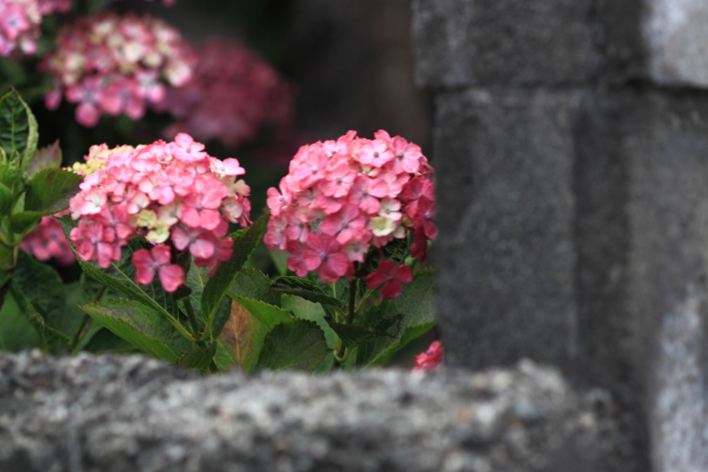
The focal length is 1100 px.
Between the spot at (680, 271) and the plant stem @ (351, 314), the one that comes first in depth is the spot at (680, 271).
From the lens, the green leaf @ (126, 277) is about 89.9 cm away.
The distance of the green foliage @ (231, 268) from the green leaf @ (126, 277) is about 9.8 cm.
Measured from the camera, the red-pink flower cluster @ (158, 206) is 84.9 cm away.
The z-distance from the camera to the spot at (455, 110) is 77.4 cm.
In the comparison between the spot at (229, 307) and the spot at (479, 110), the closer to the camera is the spot at (479, 110).
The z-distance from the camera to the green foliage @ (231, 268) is 86.1 cm.
